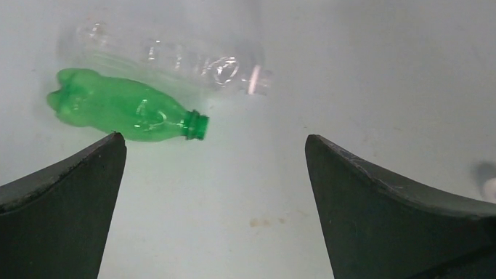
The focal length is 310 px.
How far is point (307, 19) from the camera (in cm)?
37.4
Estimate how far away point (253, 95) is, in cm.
35.0
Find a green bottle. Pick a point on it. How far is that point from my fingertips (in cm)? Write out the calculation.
Where the fingertips would meet: at (212, 142), depth ~ 14.9 cm
Green bottle: at (118, 104), depth ~ 30.6 cm
Ahead = object depth - fingertip depth = 30.6 - 14.9 = 15.7 cm
Right of the fingertips ~ -9.5 cm
Down from the fingertips ~ -1.8 cm
Straight-line distance = sqrt(ahead**2 + right**2 + down**2) = sqrt(15.7**2 + (-9.5)**2 + (-1.8)**2) = 18.4 cm
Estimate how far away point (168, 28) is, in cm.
38.2
